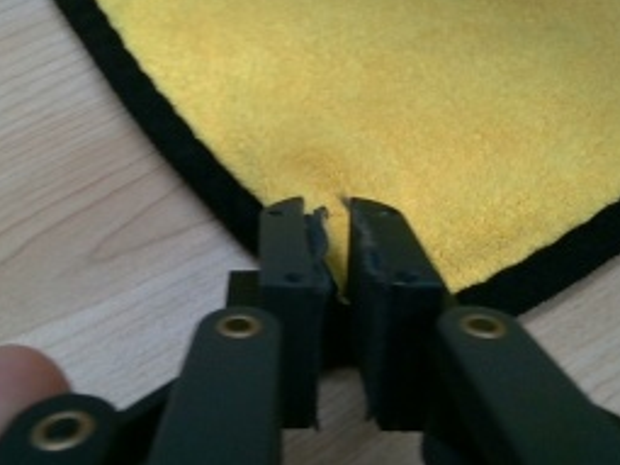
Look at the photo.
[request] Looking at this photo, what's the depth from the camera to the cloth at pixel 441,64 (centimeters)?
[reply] 14.2 centimeters from the camera.
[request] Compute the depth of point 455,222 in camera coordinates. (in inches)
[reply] I'd say 4.5 inches.
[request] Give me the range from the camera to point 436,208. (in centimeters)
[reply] That's 11.4 centimeters.
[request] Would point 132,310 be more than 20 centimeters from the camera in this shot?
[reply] No.
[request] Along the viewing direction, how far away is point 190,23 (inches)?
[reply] Close to 5.7 inches.
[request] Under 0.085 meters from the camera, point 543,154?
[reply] No.
